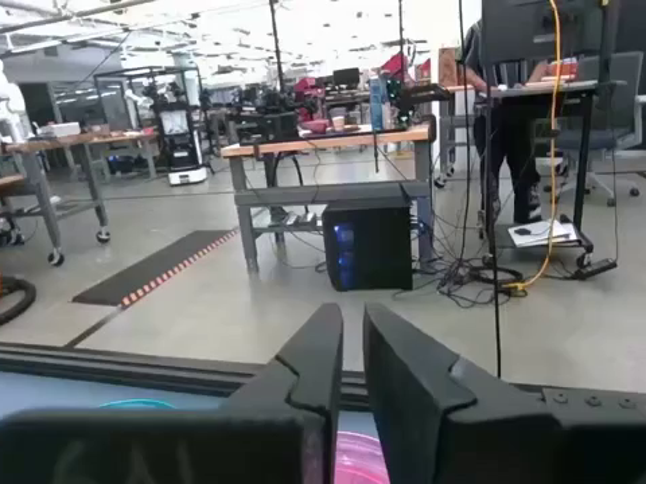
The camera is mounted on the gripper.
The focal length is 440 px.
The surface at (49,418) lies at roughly 3cm from the camera.
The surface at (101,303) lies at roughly 278cm from the camera.
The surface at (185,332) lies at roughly 236cm from the camera.
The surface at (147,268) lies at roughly 334cm from the camera.
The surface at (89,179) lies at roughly 397cm from the camera.
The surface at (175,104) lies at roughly 581cm from the camera.
